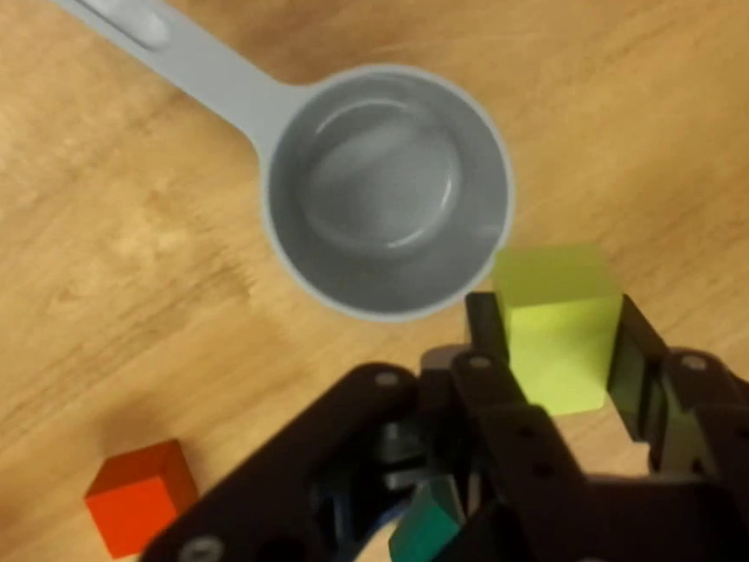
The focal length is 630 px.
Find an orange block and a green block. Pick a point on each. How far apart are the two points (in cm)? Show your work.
Orange block: pixel (143, 491), depth ≈ 26.1 cm
Green block: pixel (558, 292), depth ≈ 15.0 cm
Gap in the image plane ≈ 17.2 cm
Depth gap = 26.1 - 15.0 = 11.1 cm
Total distance = √(gap in the image plane² + depth gap²) = √(17.2² + 11.1²) = 20.5 cm
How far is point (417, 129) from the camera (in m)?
0.26
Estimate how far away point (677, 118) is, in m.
0.28
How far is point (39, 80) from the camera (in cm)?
24.0
